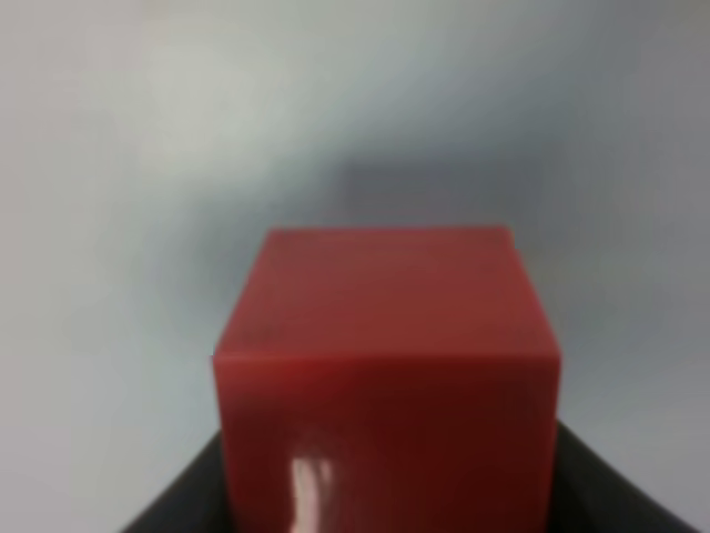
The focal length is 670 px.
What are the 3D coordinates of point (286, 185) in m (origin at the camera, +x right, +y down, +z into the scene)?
(-0.015, -0.017, 0.139)

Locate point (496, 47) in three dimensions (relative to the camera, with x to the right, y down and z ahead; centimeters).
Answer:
(2.6, -4.1, 12.7)

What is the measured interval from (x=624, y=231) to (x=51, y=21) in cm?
11.9

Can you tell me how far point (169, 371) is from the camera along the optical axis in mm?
156

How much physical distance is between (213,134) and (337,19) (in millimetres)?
33

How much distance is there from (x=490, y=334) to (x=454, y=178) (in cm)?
6.1

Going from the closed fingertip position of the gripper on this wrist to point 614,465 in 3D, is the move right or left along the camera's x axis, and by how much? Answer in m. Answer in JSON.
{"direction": "right", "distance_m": 0.037}

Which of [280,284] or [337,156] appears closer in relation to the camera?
[280,284]

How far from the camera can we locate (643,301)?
0.148 meters

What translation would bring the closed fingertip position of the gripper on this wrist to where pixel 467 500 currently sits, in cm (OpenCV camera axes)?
(1.2, 0.0, -3.2)

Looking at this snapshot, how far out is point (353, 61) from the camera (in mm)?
128

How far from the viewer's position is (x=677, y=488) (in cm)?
8.8

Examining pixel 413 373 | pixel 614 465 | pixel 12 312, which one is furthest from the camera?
pixel 12 312

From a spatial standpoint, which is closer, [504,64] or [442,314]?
[442,314]

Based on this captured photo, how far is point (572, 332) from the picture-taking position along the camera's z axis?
0.152 m

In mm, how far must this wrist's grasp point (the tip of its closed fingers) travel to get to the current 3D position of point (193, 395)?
56

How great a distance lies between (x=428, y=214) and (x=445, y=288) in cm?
5.0

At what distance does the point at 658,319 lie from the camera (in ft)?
0.492

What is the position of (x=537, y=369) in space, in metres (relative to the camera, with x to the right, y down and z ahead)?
(0.021, 0.012, 0.081)

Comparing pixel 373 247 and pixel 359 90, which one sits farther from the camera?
pixel 359 90

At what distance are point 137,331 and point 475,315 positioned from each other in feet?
0.302

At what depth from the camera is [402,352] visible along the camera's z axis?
0.080 metres

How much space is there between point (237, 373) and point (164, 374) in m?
0.083

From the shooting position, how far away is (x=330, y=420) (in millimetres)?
83

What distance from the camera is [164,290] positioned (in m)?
0.148

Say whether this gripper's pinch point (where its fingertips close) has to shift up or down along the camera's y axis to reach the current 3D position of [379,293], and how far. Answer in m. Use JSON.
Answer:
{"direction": "up", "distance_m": 0.026}

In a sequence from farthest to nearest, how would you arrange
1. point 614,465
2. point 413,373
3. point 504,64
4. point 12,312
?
point 12,312, point 504,64, point 614,465, point 413,373
